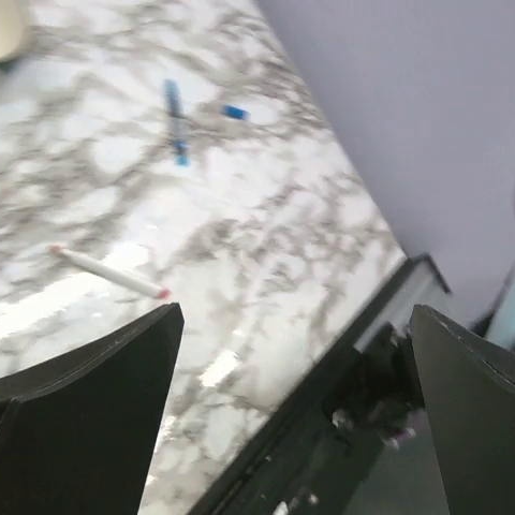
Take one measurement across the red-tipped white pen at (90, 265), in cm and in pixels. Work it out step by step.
Physical span ≈ 11.2 cm
Opposite edges: (50, 249), (166, 295)
Span in pixels = sqrt((166 - 50)^2 + (295 - 249)^2) = 125 px
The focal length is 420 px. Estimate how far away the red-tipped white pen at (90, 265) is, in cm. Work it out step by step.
Depth = focal length * physical span / span in pixels = 420 * 11.2 / 125 = 37.6 cm
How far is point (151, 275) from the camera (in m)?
0.43
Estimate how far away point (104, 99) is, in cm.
45.7
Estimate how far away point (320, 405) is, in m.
0.52
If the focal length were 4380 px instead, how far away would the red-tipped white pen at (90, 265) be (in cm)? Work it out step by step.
Depth = focal length * physical span / span in pixels = 4380 * 11.2 / 125 = 392.4 cm
